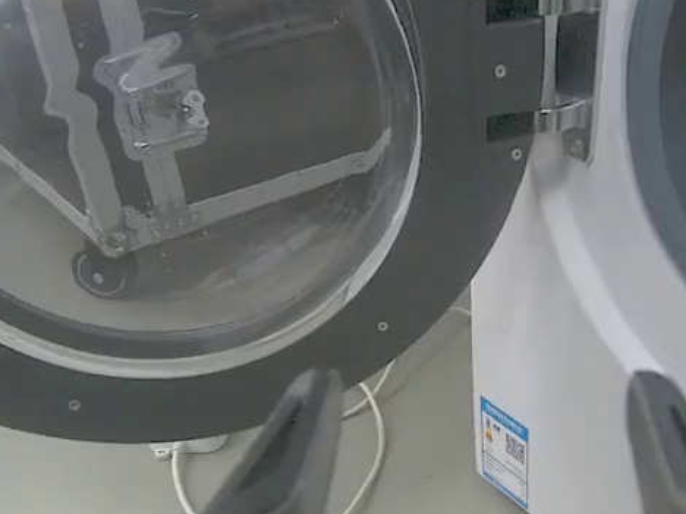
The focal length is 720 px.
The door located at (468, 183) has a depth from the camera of 48 centimetres.
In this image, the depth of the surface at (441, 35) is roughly 44 centimetres.
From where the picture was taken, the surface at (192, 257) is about 41 centimetres away.
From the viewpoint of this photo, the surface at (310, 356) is 50 centimetres away.
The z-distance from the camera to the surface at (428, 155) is 46 centimetres.
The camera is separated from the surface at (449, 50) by 44 centimetres.
